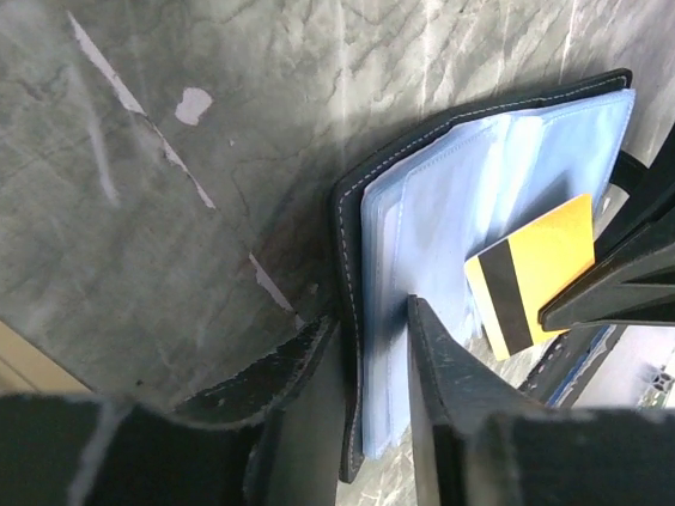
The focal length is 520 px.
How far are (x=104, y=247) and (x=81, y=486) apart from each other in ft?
0.245

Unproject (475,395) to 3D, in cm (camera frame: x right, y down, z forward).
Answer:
(2.1, 2.2, 7.7)

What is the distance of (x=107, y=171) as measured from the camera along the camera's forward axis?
95 millimetres

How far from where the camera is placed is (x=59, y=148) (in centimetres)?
8.9

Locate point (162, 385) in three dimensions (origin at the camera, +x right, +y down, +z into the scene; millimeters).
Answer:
(-39, 30, 124)

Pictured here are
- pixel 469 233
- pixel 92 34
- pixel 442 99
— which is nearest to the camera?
pixel 92 34

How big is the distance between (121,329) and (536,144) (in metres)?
0.137

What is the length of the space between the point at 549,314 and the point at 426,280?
0.088 m

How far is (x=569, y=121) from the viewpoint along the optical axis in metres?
0.173

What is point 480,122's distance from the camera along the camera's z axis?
0.150 m

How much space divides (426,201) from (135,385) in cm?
8.4

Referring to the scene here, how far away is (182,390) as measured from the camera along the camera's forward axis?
0.128 meters

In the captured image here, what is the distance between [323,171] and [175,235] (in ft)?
0.125

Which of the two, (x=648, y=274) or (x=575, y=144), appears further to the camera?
(x=648, y=274)

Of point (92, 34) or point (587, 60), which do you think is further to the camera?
point (587, 60)

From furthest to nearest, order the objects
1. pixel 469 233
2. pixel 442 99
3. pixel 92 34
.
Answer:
1. pixel 469 233
2. pixel 442 99
3. pixel 92 34

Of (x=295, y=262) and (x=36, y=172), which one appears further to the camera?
(x=295, y=262)

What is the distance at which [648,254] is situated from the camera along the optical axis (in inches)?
7.56

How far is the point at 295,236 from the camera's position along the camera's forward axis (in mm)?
130

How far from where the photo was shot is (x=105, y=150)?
93mm

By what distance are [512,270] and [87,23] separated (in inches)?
6.22

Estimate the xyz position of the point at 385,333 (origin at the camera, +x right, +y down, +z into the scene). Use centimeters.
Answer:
(1.4, 2.3, 14.9)

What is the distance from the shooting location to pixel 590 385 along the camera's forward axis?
431 mm
